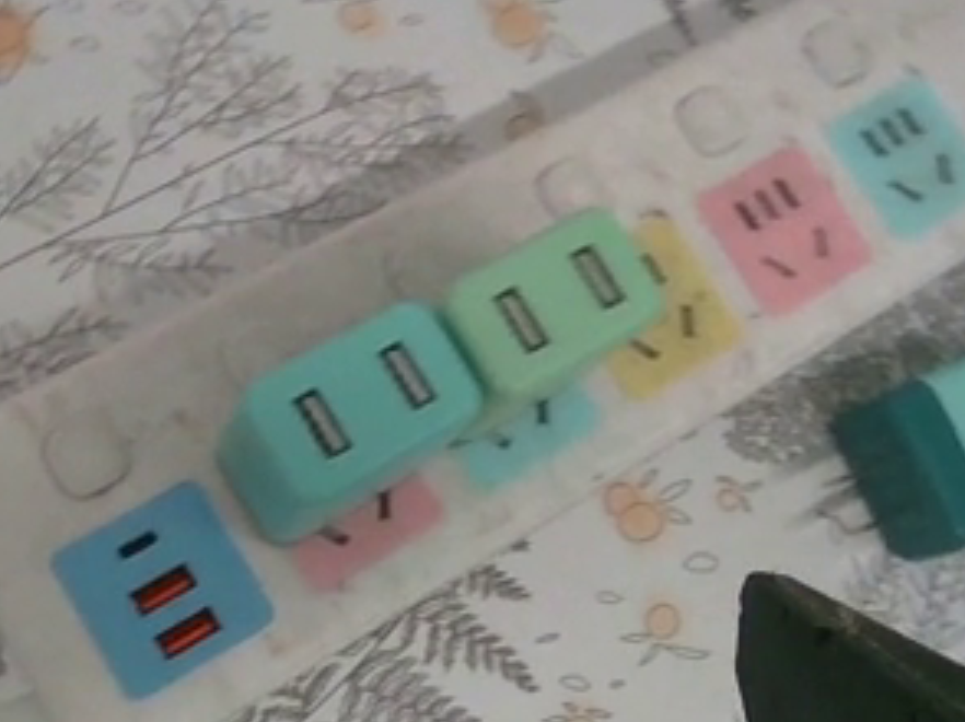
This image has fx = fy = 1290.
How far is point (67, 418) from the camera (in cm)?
26.2
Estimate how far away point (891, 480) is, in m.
0.32
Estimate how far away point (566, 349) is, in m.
0.23
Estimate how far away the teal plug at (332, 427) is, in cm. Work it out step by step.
Real size: about 4.9 cm
Edge pixels: (234, 487), (459, 350)
Size in pixels = sqrt((459 - 234)^2 + (487 - 350)^2) = 263 px
Depth = focal length * real size / size in pixels = 1290 * 4.9 / 263 = 24.0 cm
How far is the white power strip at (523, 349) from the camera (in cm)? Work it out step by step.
Real size: about 7.5 cm
Edge pixels: (430, 188), (600, 480)
Size in pixels = sqrt((600 - 430)^2 + (480 - 188)^2) = 338 px
Depth = focal length * real size / size in pixels = 1290 * 7.5 / 338 = 28.6 cm
